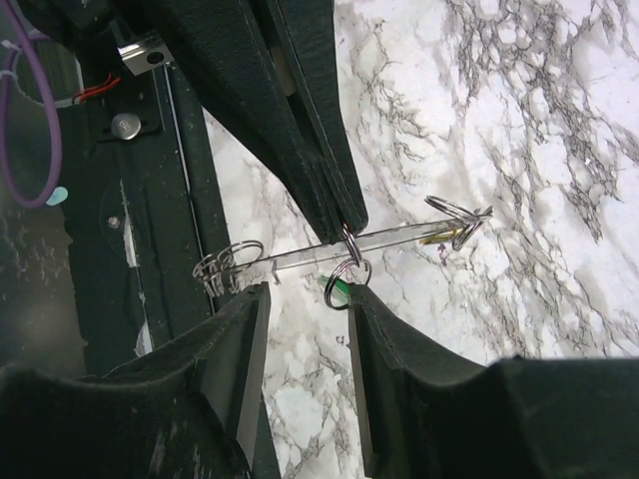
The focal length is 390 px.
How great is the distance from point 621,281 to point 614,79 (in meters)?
0.236

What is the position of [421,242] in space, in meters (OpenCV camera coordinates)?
(0.102, 0.001, 0.403)

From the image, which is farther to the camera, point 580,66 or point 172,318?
point 580,66

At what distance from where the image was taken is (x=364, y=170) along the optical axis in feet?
1.356

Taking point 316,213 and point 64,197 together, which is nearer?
point 316,213

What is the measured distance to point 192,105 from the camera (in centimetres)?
41.8

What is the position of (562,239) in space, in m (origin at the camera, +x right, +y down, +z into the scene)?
(0.255, -0.003, 0.412)

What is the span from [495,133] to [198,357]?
17.14 inches

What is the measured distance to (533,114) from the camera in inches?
17.12

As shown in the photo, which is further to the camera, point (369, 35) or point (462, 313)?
point (369, 35)

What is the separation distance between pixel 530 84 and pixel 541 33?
69mm

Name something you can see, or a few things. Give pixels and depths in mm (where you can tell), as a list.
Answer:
- green key [334,289]
- yellow key [444,238]: 403 mm

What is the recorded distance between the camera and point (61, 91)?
1.349ft

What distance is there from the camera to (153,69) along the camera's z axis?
0.418m

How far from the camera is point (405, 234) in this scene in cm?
40.3

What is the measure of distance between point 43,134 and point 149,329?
0.232m

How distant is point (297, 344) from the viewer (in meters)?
0.380

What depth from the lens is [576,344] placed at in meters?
0.393
